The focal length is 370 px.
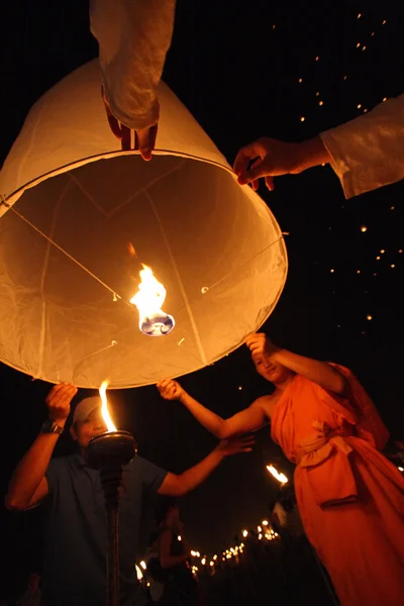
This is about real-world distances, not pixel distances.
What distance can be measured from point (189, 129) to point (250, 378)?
176 inches

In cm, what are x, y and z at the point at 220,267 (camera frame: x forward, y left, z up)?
(179, -9, 17)

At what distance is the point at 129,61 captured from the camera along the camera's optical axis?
722mm

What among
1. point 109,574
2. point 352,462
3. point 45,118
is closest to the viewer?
point 109,574

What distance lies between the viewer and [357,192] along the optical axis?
1126 millimetres

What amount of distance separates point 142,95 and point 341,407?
227cm

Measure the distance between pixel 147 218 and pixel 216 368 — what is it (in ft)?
11.3

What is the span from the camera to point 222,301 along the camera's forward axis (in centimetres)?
178

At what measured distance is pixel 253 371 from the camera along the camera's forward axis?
5.18 meters

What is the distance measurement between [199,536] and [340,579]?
11182 mm

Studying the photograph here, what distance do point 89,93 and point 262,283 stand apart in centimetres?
96

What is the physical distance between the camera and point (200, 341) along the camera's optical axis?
176 centimetres

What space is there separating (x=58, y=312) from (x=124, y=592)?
1.34 m

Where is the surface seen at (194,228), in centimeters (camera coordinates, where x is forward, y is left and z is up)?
(185, 4, 37)

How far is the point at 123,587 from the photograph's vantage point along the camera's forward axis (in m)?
1.76

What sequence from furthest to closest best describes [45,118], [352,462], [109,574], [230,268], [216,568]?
[216,568]
[352,462]
[230,268]
[45,118]
[109,574]

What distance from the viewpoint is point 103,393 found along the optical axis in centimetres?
137

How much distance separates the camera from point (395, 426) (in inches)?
187

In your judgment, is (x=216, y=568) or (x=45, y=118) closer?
(x=45, y=118)

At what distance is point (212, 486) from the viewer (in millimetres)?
8953

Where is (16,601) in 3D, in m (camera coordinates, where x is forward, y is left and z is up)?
(6.02, 2.97, -4.79)

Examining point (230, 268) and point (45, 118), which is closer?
point (45, 118)
